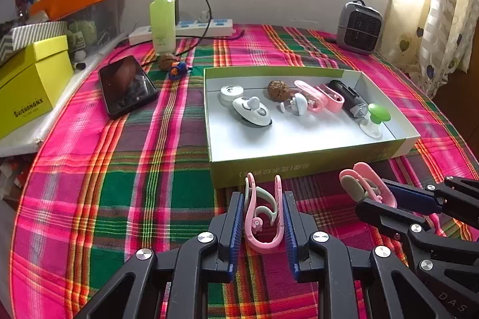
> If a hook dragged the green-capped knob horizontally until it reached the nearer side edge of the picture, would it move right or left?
Right.
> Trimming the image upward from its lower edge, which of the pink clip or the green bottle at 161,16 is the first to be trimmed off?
The pink clip.
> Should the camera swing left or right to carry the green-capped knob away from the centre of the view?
Left.
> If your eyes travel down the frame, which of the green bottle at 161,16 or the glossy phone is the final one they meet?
The glossy phone.
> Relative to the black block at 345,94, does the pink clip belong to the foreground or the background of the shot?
The foreground.
